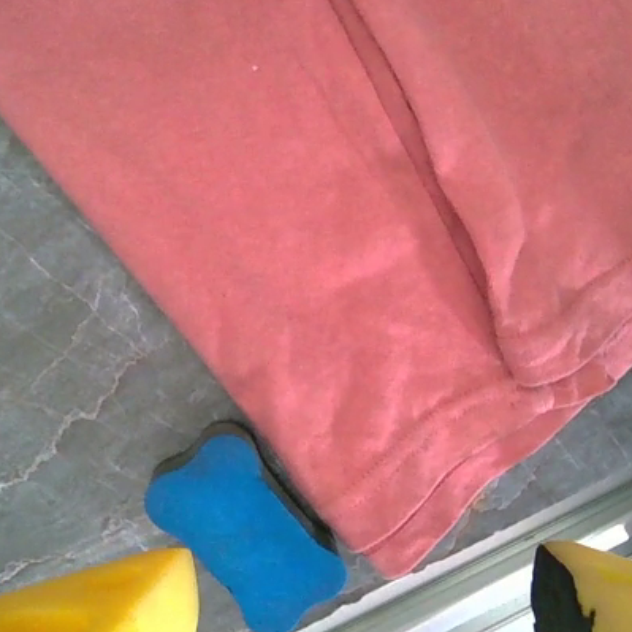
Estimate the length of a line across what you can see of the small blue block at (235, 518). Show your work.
True size ≈ 6.8 cm
Opposite edges: (184, 452), (308, 610)
Size in pixels = √((308 - 184)² + (610 - 452)²) = 201 px
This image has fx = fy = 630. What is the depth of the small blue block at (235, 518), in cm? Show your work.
Depth = focal length × true size / size in pixels = 630 × 6.8 / 201 = 21.3 cm
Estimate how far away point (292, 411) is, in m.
0.209
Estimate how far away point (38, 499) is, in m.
0.203
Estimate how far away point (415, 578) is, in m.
0.237
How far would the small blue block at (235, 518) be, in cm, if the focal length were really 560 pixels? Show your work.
Depth = focal length × true size / size in pixels = 560 × 6.8 / 201 = 18.9 cm
